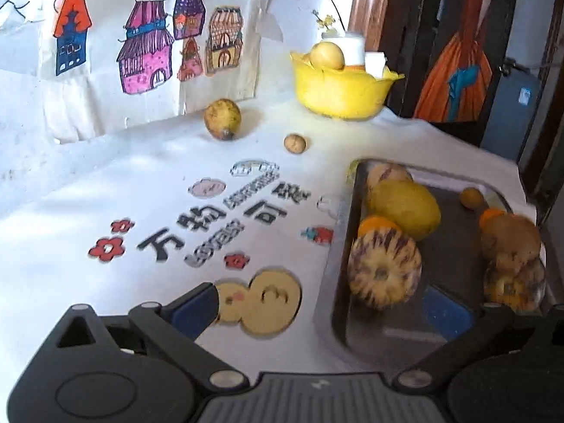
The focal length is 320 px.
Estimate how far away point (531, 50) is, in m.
1.77
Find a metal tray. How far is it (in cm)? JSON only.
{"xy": [388, 340], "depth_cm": 18.8}
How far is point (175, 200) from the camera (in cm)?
28.1
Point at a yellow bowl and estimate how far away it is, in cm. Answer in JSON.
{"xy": [345, 94], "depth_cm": 51.6}
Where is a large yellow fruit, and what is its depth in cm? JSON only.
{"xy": [403, 201], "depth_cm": 26.2}
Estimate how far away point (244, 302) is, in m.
0.20
